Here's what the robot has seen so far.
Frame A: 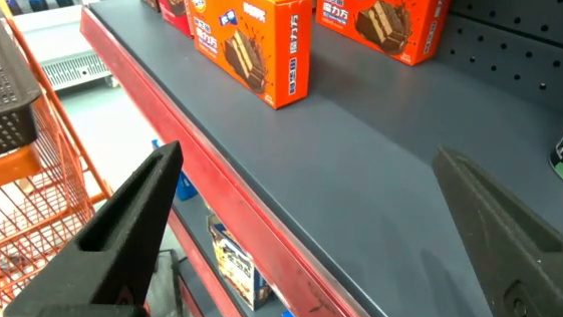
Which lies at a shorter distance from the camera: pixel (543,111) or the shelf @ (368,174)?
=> The shelf @ (368,174)
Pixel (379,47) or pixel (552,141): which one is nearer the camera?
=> Pixel (552,141)
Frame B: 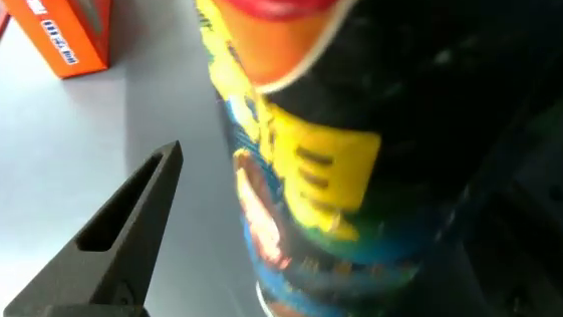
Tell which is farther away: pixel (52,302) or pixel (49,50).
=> Pixel (49,50)
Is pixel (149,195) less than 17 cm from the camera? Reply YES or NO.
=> YES
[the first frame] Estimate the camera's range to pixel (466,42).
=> 39 cm
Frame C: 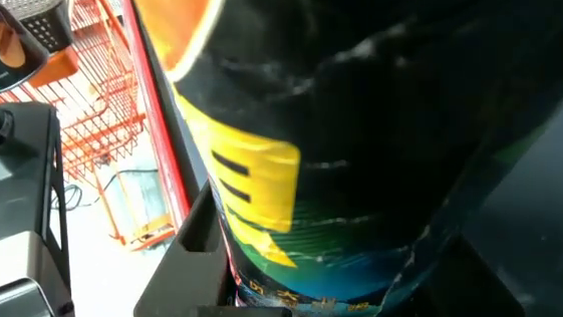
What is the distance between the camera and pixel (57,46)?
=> 56 cm
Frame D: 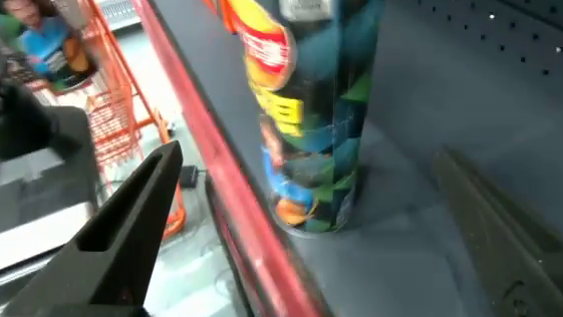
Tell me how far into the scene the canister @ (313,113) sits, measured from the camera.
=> 15 cm
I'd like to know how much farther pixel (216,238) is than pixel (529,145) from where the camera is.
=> 99 cm
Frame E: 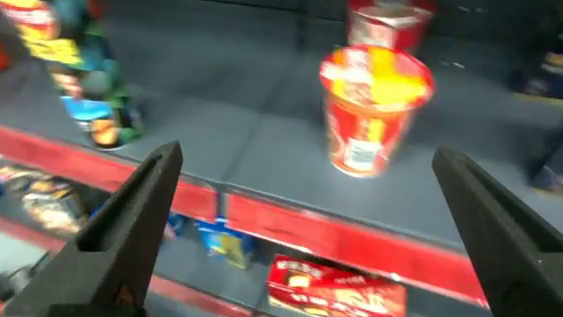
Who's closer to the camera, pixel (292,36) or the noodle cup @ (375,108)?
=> The noodle cup @ (375,108)
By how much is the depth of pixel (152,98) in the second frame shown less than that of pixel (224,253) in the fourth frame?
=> 95 cm
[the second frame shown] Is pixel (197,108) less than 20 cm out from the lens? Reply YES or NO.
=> NO
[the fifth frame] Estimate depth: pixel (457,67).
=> 48 cm
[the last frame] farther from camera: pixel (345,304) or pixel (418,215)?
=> Pixel (345,304)
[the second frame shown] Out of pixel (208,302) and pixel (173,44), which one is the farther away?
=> Pixel (173,44)
